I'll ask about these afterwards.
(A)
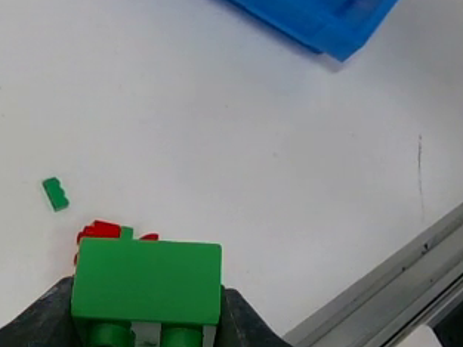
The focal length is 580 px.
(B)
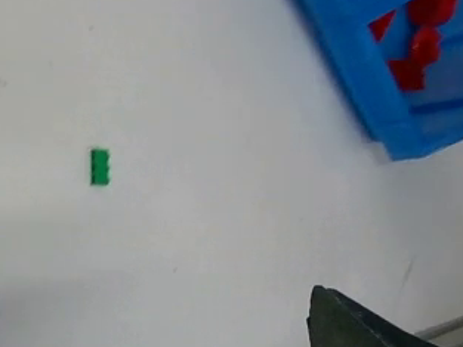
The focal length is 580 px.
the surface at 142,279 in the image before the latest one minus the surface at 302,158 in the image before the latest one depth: -16.9 inches
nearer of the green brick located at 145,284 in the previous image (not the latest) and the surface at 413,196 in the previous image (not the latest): The green brick located at 145,284 in the previous image (not the latest)
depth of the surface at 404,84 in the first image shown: 26.1 inches
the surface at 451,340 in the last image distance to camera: 28.1 inches
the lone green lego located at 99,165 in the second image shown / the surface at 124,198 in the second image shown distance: 1.2 inches
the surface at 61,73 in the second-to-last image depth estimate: 18.2 inches
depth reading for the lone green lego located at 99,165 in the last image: 15.0 inches
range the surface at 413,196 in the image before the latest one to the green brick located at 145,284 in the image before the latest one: 20.7 inches
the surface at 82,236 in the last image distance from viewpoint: 14.6 inches
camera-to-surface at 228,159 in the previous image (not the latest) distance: 20.1 inches
